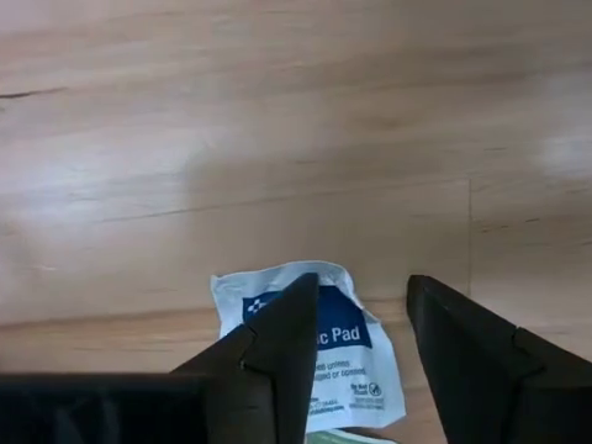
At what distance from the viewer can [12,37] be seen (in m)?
0.093

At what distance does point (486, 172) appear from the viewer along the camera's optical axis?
0.082 m

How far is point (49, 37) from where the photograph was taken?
3.59 inches

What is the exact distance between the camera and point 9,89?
0.318 ft

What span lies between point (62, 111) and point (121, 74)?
0.018m

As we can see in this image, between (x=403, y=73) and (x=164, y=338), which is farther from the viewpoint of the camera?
(x=164, y=338)

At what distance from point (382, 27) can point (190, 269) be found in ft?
0.234

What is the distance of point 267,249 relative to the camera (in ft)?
0.320

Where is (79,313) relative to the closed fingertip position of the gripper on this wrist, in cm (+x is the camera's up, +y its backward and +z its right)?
(-0.5, -0.6, -7.8)

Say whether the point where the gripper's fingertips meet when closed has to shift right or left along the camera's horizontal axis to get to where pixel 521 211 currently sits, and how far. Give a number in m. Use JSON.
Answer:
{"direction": "right", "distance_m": 0.030}

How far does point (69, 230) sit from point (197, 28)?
60 mm

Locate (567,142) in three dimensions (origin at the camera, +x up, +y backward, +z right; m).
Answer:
(0.016, -0.078, 0.056)

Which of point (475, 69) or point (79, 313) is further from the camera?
point (79, 313)

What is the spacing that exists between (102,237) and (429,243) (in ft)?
0.265

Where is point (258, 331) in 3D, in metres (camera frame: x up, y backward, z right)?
(-0.019, -0.071, -0.007)

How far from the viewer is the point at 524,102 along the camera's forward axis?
7.7 cm

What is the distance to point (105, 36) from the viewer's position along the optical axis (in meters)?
0.089

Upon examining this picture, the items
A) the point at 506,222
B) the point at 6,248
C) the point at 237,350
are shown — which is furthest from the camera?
the point at 6,248

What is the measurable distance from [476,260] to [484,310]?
0.049ft

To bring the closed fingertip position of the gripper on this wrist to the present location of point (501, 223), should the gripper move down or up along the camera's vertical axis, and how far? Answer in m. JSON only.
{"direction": "up", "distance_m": 0.020}

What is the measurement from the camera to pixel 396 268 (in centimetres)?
9.3

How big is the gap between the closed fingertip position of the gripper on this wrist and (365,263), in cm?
1.8

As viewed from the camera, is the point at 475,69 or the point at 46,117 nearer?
the point at 475,69

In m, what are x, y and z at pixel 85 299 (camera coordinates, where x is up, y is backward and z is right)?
(-0.021, -0.112, -0.057)

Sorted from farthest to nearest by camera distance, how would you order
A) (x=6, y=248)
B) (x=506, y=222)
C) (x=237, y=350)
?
(x=6, y=248)
(x=506, y=222)
(x=237, y=350)

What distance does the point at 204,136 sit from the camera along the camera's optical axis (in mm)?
92

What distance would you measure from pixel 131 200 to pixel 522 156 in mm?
90
